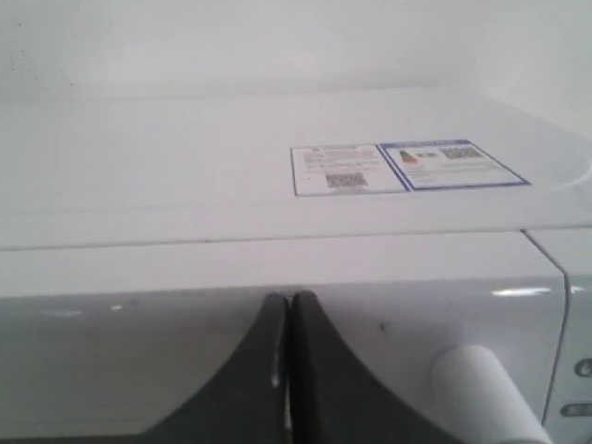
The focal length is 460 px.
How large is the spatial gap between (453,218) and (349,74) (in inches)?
11.49

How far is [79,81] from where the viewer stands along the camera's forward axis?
430 millimetres

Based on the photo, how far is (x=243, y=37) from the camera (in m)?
0.406

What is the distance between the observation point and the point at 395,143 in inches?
9.61

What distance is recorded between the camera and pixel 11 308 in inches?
5.08

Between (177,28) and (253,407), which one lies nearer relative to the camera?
(253,407)

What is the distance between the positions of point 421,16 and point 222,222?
0.321 metres

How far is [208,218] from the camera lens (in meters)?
0.168

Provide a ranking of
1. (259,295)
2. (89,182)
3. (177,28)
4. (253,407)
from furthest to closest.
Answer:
1. (177,28)
2. (89,182)
3. (259,295)
4. (253,407)

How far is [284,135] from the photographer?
0.273 meters

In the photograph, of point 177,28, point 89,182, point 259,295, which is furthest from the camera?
point 177,28

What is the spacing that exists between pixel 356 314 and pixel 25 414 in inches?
4.08

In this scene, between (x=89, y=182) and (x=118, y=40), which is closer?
(x=89, y=182)

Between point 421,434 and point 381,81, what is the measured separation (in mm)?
398

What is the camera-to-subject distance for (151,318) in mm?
129

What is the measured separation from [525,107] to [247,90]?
261mm

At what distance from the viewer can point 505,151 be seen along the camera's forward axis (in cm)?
22.4

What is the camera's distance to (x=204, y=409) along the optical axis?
6.8 cm

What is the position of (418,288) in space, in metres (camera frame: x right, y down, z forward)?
(0.034, 0.019, 0.130)

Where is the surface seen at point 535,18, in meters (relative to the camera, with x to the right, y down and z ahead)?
(0.206, -0.176, 0.395)

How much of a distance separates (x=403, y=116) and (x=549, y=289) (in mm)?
196

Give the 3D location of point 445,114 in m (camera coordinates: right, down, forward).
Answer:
(0.098, -0.070, 0.302)

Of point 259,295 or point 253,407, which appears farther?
point 259,295
